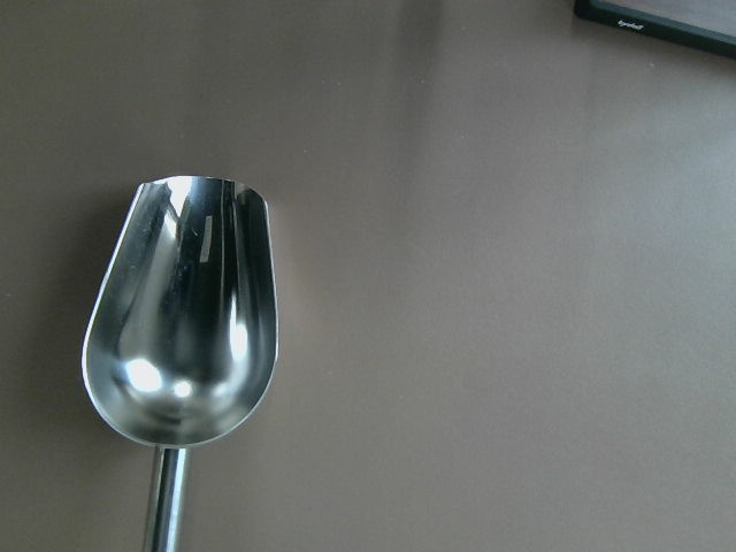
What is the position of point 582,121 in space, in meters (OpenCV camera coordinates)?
(0.132, -0.095, 0.331)

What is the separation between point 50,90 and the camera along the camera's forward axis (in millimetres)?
300

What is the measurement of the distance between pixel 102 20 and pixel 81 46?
0.019m

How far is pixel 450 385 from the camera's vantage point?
0.329 m

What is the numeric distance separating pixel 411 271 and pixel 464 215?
0.047 metres

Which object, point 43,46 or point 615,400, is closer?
point 43,46

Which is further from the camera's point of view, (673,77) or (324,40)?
(673,77)

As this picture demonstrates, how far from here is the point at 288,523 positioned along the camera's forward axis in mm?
322

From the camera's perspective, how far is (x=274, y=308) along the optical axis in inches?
11.48

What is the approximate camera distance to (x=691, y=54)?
336 millimetres

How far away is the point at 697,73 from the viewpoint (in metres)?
0.337

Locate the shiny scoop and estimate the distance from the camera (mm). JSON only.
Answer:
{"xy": [189, 329], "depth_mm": 287}

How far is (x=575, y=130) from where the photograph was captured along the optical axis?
1.084 feet

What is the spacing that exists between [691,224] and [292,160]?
25.6 cm

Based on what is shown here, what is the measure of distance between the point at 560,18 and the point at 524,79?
0.044 metres

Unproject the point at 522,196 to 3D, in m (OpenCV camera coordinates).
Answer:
(0.095, -0.048, 0.329)

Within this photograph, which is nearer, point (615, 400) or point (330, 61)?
point (330, 61)

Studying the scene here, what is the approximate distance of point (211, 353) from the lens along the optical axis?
287 mm
